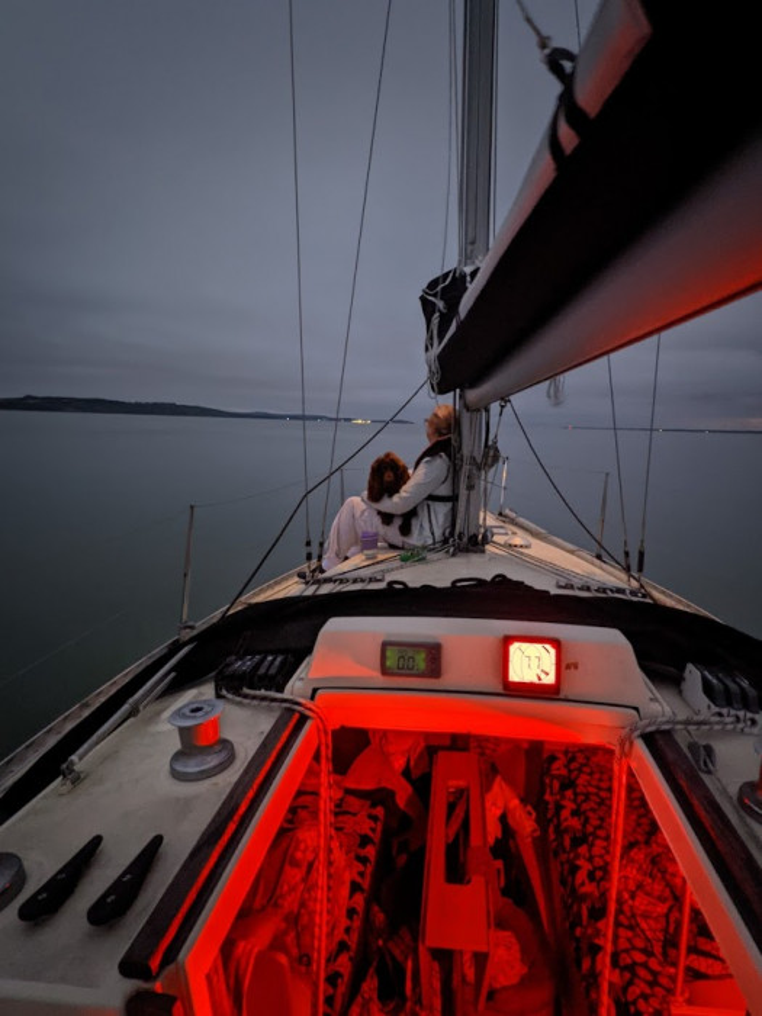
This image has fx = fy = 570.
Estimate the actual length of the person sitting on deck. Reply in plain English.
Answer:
I'd say 1.02 m.
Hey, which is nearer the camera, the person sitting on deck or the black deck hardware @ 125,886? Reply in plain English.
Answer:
The closer one is the black deck hardware.
